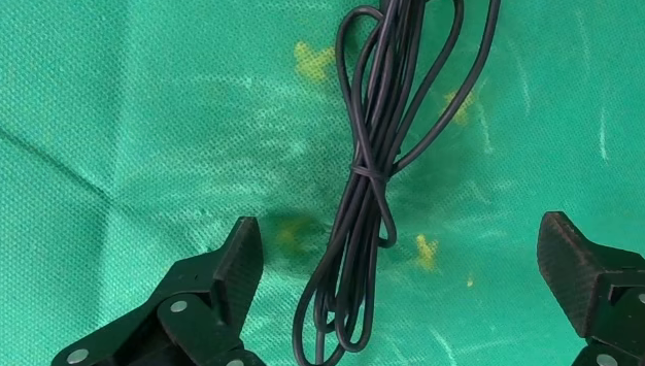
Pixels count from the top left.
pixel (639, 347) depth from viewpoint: 7.7 cm.
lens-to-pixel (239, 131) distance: 15.2 cm.
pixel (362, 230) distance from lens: 15.1 cm.
